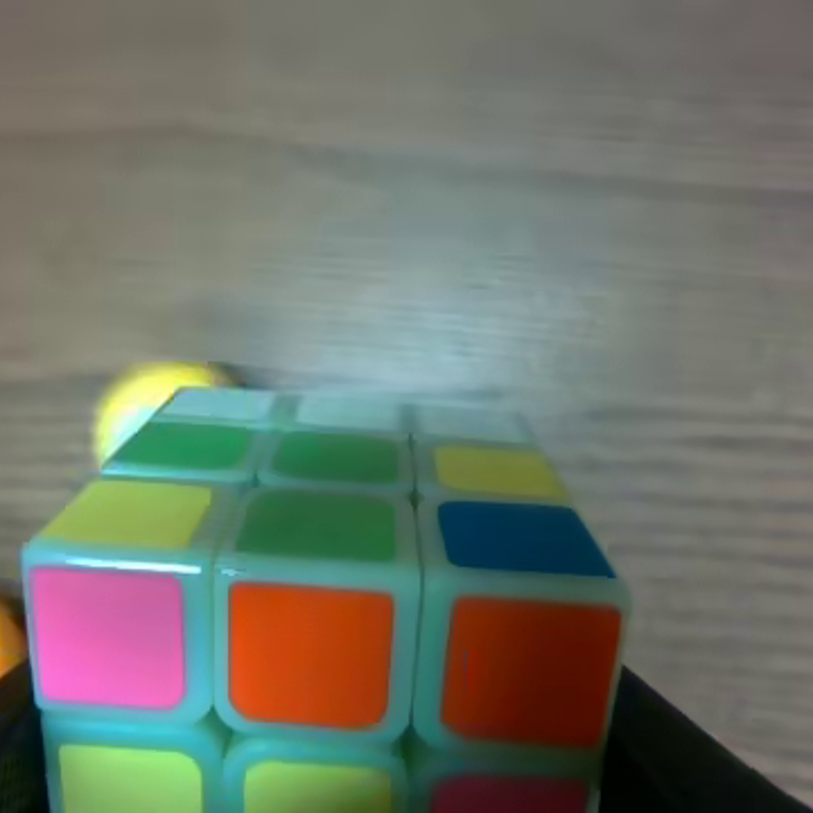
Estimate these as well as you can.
the colour cube at 315,588 grasp width: 0.018 metres.
